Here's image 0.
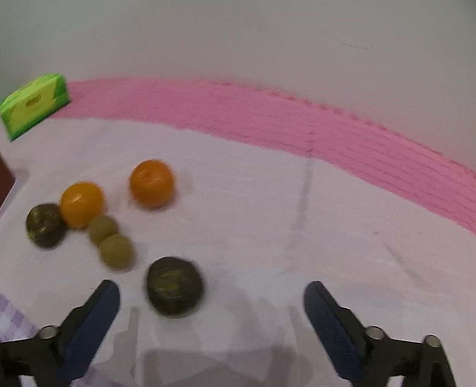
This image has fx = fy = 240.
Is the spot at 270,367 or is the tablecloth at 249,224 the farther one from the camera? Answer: tablecloth at 249,224
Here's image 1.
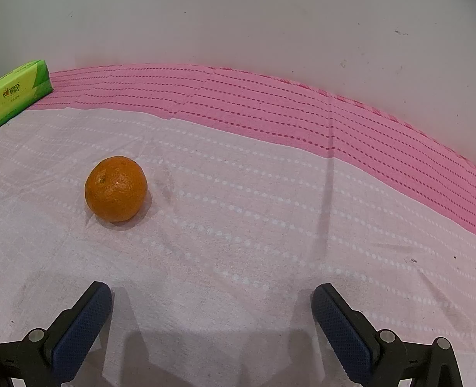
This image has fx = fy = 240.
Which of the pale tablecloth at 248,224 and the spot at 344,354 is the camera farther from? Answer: pale tablecloth at 248,224
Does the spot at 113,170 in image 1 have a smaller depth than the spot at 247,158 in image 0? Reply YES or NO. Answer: YES
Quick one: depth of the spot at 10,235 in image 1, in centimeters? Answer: 10.9
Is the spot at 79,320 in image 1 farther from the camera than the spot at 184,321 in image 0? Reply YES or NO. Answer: NO
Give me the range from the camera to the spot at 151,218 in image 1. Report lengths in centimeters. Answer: 13.3
